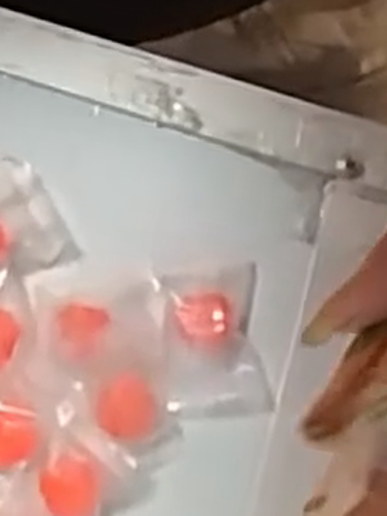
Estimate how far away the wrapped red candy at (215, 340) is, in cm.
38.7
